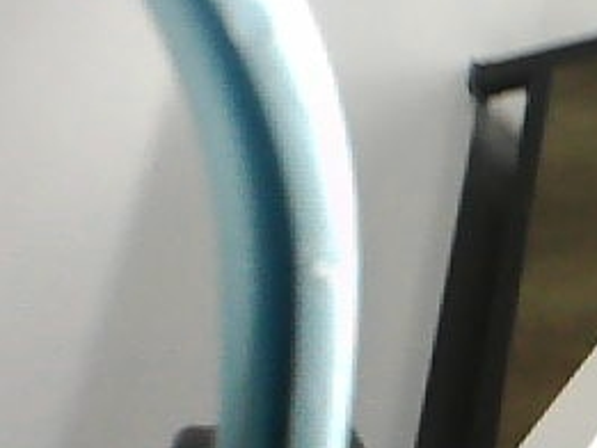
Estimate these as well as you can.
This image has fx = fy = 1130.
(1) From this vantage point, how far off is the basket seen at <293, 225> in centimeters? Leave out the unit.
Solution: 8
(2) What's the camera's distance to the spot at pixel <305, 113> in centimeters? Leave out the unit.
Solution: 8
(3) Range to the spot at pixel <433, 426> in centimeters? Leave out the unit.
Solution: 136
